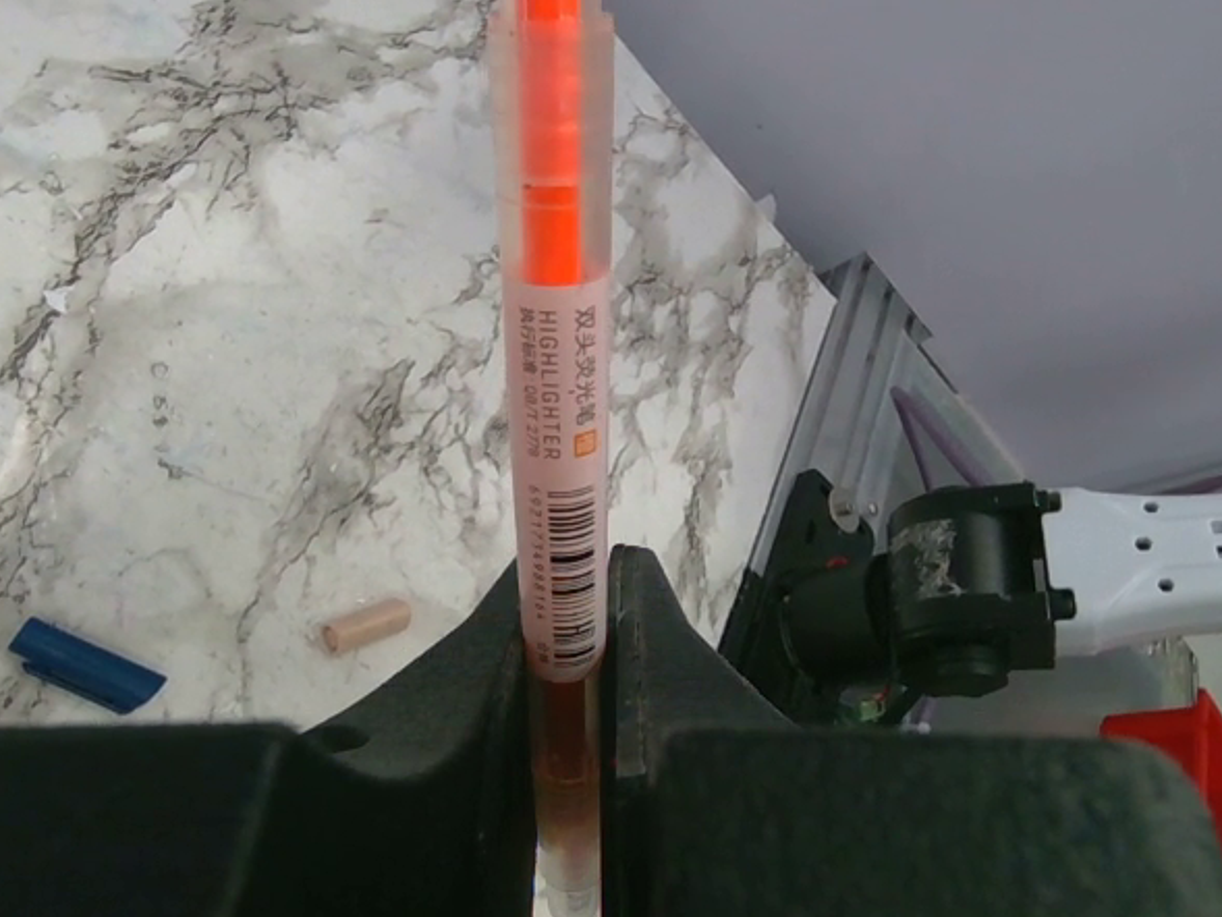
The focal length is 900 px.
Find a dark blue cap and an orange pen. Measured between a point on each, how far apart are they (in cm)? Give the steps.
Dark blue cap: at (71, 662), depth ≈ 25.8 cm
Orange pen: at (548, 28), depth ≈ 6.8 cm
Difference across the image ≈ 18.0 cm
Depth difference = 25.8 - 6.8 = 19.0 cm
Distance = √(difference across the image² + depth difference²) = √(18.0² + 19.0²) = 26.2 cm
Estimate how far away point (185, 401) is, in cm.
31.2
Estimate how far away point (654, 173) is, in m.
0.540
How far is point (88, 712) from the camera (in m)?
0.266
